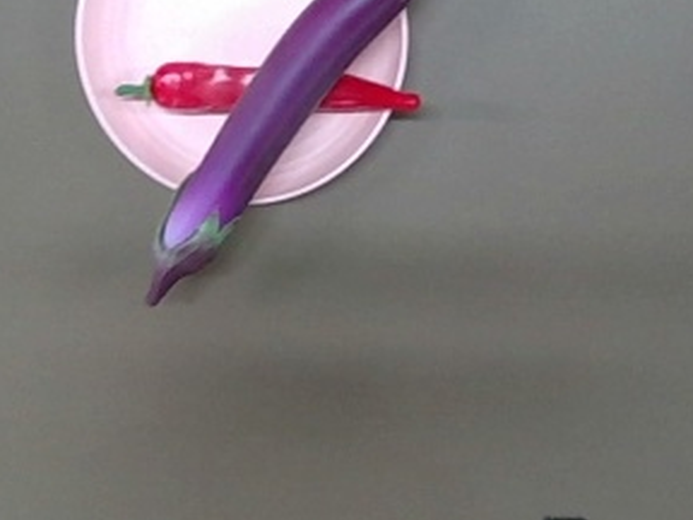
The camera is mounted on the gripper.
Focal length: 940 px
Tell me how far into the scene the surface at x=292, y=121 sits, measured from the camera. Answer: around 51.4 centimeters
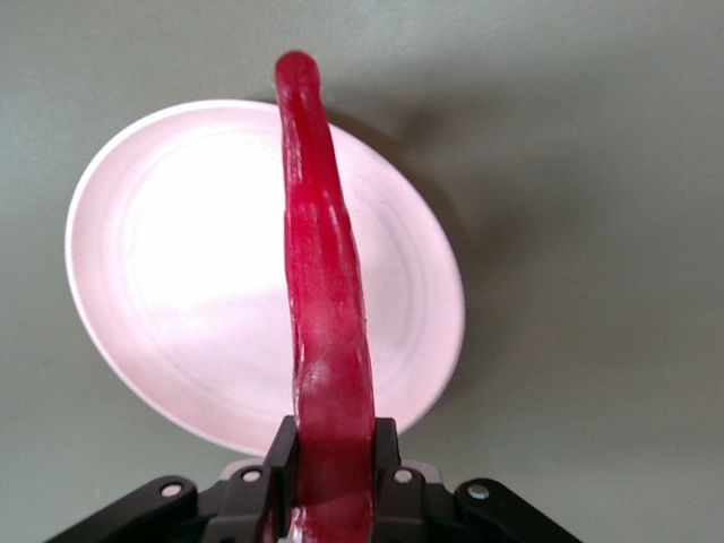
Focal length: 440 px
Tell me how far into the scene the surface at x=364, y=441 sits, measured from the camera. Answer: around 13.3 centimeters
